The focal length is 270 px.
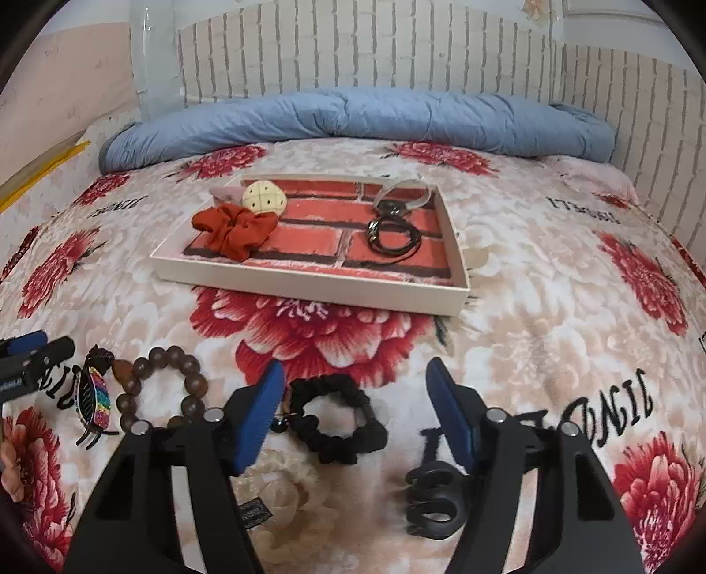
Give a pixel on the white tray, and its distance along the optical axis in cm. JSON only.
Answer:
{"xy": [309, 287], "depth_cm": 23.3}

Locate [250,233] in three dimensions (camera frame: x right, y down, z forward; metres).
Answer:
(-0.108, -0.059, 0.267)

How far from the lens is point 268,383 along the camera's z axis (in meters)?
0.096

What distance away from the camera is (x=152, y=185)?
53.3cm

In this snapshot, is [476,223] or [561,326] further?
[476,223]

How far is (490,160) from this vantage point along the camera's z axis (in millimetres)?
627

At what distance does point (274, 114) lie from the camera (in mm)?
653

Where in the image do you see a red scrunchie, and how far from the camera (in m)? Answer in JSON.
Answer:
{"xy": [234, 230], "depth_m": 0.265}

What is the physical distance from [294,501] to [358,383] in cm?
9.8

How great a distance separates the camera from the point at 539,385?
0.581 feet

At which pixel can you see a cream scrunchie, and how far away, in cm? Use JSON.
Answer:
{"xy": [287, 504], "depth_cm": 11.4}

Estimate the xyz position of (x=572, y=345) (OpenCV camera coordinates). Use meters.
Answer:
(0.214, 0.055, 0.198)

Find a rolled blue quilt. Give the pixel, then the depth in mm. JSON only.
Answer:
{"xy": [353, 119], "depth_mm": 662}

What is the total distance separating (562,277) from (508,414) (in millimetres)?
299

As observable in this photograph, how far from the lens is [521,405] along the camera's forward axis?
0.168 metres

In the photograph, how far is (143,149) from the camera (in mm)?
653

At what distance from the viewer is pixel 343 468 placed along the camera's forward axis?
14.2cm

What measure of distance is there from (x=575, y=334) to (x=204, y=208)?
0.482m

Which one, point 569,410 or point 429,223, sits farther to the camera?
point 429,223

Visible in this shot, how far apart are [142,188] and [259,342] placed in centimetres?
66.9

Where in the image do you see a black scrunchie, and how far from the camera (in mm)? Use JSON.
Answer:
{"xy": [336, 424], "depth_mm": 167}

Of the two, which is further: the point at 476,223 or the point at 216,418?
the point at 476,223
